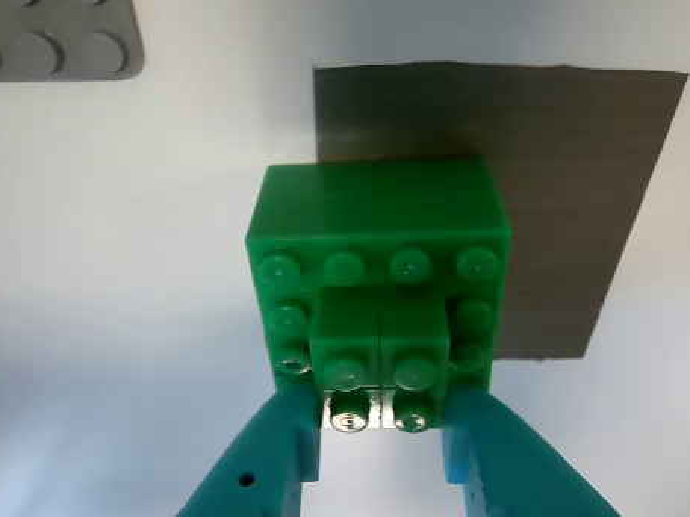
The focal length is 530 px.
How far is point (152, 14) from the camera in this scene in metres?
0.07

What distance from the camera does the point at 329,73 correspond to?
7.2cm

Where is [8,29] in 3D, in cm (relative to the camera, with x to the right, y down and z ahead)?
(-4.2, -2.9, 6.7)

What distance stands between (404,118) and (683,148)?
0.04 m

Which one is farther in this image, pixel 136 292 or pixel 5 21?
pixel 136 292

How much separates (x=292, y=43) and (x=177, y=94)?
0.02m

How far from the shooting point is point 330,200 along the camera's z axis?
0.222 feet

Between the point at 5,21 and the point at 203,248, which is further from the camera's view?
the point at 203,248

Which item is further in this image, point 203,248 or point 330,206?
point 203,248

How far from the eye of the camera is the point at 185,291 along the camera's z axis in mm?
94

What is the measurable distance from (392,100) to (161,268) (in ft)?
0.16

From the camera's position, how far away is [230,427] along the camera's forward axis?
0.384 feet

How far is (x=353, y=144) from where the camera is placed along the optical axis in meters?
0.08

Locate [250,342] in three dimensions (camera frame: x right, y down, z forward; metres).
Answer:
(-0.018, 0.016, 0.102)

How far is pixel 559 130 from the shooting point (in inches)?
3.03

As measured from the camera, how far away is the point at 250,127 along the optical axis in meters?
0.08

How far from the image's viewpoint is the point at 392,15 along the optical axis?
68 mm

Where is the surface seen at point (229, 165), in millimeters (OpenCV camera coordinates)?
(-17, -14, 80)

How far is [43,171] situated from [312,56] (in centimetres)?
4.5

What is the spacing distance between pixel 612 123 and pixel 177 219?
6.8 cm

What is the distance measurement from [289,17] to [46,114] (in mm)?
37
